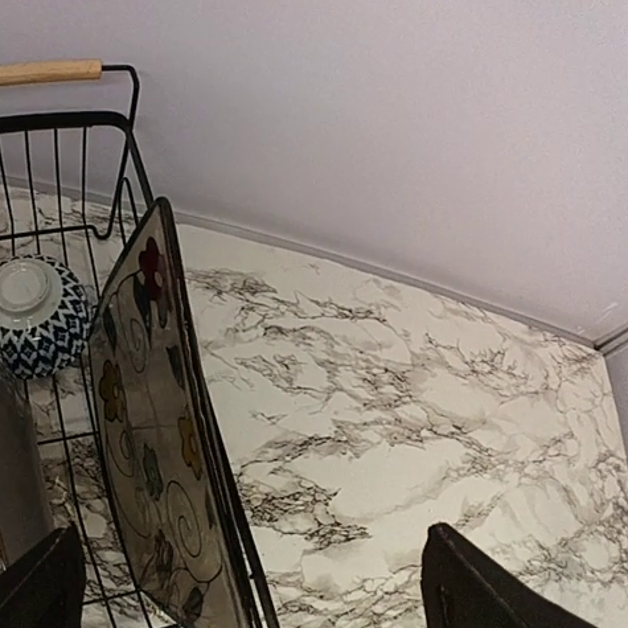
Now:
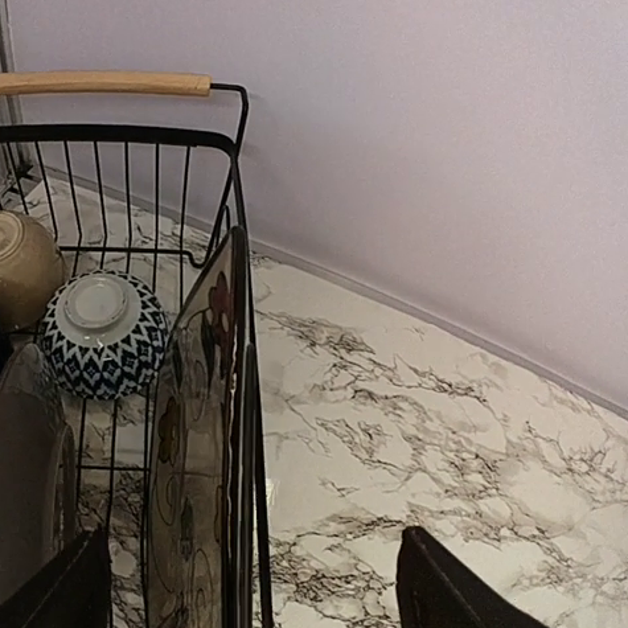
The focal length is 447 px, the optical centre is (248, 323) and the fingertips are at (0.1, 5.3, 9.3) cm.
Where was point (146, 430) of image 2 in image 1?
[87, 397]
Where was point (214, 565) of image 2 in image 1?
[193, 492]
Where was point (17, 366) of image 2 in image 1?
out of view
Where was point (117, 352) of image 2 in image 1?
[48, 329]
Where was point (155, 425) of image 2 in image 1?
[95, 389]
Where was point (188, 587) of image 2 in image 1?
[164, 520]
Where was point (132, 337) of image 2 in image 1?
[60, 313]
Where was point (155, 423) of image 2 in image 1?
[95, 388]
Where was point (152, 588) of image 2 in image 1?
[128, 540]
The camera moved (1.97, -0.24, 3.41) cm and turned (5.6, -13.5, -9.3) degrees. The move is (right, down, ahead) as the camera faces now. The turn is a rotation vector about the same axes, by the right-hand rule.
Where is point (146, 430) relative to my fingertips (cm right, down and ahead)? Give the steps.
Same point in image 1: (87, 397)
Lens distortion: too large to triangulate
Depth by eye ≈ 34.1 cm
Right of the camera ≈ -8.1 cm
Down from the camera ≈ 8.4 cm
Offset = (right, down, depth) - fingertips = (-8.1, 8.4, 34.1) - (0.1, 5.3, 9.3) = (-8.2, 3.1, 24.8) cm
Would closing now pinch that exact spot? no
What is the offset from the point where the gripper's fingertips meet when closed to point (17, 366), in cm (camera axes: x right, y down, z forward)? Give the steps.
Same point in image 1: out of view, so can't triangulate
Depth by eye ≈ 17.9 cm
Right of the camera ≈ -10.2 cm
Down from the camera ≈ 1.9 cm
Offset = (right, down, depth) - fingertips = (-10.2, 1.9, 17.9) - (0.1, 5.3, 9.3) = (-10.3, -3.4, 8.6) cm
Would closing now pinch that exact spot? no
